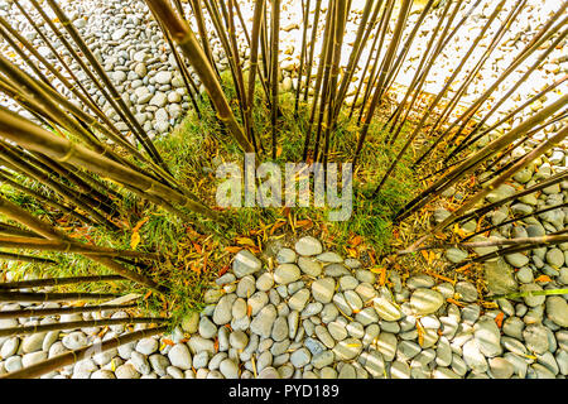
Estimate the distance that separates the spot at 566,159 and the smooth river stone at 427,301.
Answer:
approx. 53.5 cm
Estimate the distance that separates the spot at 160,51 and the spot at 331,292.
Answer:
approx. 95.5 cm
How far into the scene is the smooth river stone at 427,301, counting from the camera?
Answer:
approx. 82.3 cm
Looking at this photo, what's the depth of the spot at 566,159?
Answer:
approx. 93.9 cm
How far into the scene is the spot at 326,337, counting from the camera?
Answer:
approx. 79.7 cm
Camera distance of the spot at 160,51?
Answer:
approx. 121.5 cm
What distance is the spot at 331,292 from the camera at?
Answer:
approx. 84.0 cm
